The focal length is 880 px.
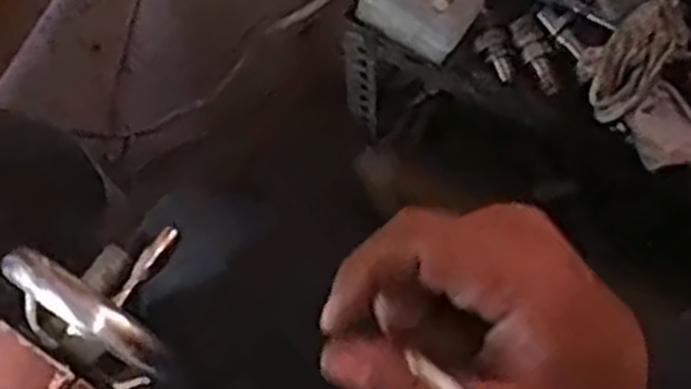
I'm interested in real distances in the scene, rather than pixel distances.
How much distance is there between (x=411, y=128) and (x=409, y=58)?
0.159m

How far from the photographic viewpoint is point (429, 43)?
2.314 ft

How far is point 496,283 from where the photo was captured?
281 millimetres

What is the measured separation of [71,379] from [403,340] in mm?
171

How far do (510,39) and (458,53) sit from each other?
4.5 centimetres

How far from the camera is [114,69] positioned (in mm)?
1363

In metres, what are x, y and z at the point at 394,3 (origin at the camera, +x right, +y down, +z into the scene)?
(0.039, -0.151, 0.699)

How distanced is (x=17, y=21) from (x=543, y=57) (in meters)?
0.886

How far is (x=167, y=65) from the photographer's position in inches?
48.54

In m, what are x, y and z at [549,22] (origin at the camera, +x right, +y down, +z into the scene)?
(0.170, -0.143, 0.736)

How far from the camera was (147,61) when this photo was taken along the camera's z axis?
1.267 m

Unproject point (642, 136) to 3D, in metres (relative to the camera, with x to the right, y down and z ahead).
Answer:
(0.227, -0.045, 0.679)

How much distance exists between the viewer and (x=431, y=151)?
2.950 feet

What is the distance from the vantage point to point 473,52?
2.447 ft

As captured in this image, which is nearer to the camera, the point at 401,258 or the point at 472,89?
the point at 401,258

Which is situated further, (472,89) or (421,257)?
(472,89)

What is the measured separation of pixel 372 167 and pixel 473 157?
111mm

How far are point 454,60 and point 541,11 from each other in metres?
0.082

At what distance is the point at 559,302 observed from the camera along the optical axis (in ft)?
0.938

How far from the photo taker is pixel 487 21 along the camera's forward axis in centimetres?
74.6
